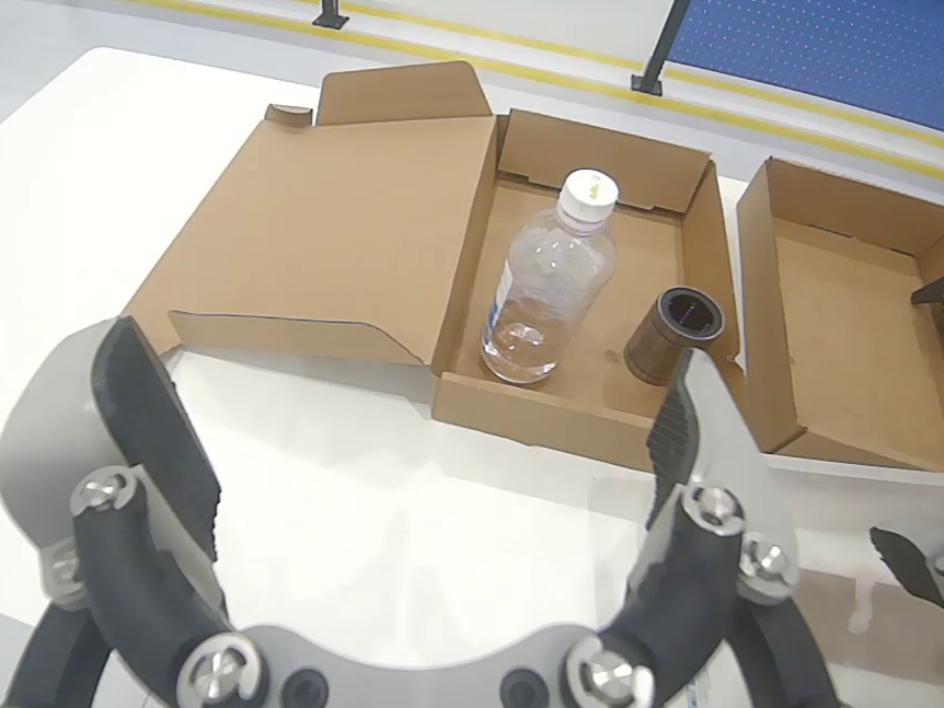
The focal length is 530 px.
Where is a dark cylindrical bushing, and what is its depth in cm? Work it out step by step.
Position in the image: (685, 320)
Edges: (632, 372), (708, 296)
Apparent size = sqrt((708 - 632)**2 + (372 - 296)**2) = 107 px
Physical size ~ 8.2 cm
Distance = focal length * physical size / apparent size = 530 * 8.2 / 107 = 40.6 cm
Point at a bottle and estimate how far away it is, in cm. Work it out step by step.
Position in the image: (559, 267)
Edges: (509, 250), (593, 301)
Apparent size = sqrt((593 - 509)**2 + (301 - 250)**2) = 98 px
Physical size ~ 6.1 cm
Distance = focal length * physical size / apparent size = 530 * 6.1 / 98 = 33.0 cm
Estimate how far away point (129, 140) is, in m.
0.571
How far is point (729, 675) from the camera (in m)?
0.313
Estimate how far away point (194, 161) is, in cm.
55.7
